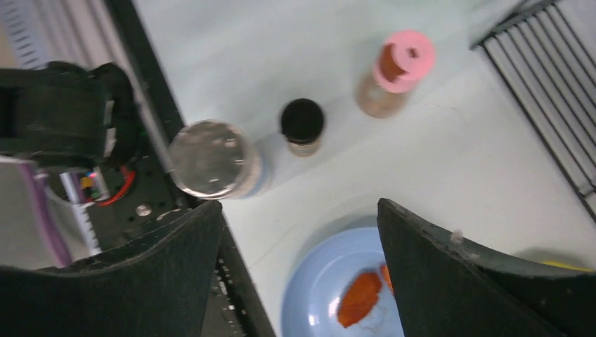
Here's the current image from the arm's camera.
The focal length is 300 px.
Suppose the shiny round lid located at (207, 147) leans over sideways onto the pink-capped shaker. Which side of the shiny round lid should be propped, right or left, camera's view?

right

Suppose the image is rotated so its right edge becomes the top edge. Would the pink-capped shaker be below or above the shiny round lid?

above

